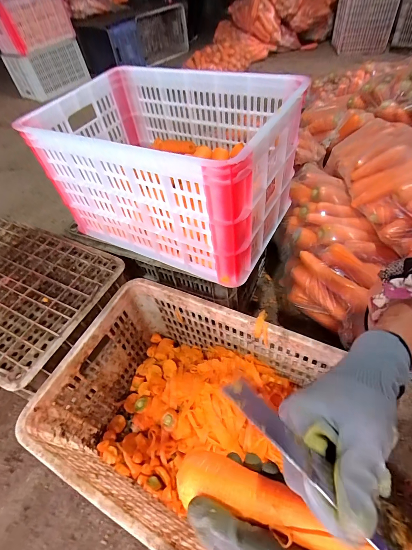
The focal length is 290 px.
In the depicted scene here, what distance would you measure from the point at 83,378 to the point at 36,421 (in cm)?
10.4

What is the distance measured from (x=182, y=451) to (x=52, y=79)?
2308mm

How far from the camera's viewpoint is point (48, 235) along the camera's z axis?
758mm

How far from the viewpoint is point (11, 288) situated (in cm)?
66.6

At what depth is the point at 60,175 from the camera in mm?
626

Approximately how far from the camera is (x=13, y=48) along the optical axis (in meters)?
1.757

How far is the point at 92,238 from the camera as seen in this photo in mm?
755

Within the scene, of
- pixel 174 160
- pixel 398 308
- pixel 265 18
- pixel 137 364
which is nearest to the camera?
pixel 398 308

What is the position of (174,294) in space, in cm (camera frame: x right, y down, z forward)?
(-6.6, 4.1, 60.8)

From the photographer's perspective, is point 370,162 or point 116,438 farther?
point 370,162

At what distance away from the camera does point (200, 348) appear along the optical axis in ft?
2.450

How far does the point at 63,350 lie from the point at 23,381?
0.087m

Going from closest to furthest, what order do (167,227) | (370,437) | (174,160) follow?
(370,437) → (174,160) → (167,227)

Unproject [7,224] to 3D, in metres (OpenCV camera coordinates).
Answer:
(-0.556, -0.143, 0.814)

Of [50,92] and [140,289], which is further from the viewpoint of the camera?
[50,92]

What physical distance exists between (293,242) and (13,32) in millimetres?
2067

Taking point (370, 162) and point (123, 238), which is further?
point (370, 162)

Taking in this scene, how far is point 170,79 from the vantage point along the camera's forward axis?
2.214ft

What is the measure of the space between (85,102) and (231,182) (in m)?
0.489

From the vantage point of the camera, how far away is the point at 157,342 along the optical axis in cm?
78.4

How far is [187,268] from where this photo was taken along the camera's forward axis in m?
0.646

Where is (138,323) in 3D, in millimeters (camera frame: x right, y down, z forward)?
(-163, 118, 702)

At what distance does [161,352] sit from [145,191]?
1.375 feet
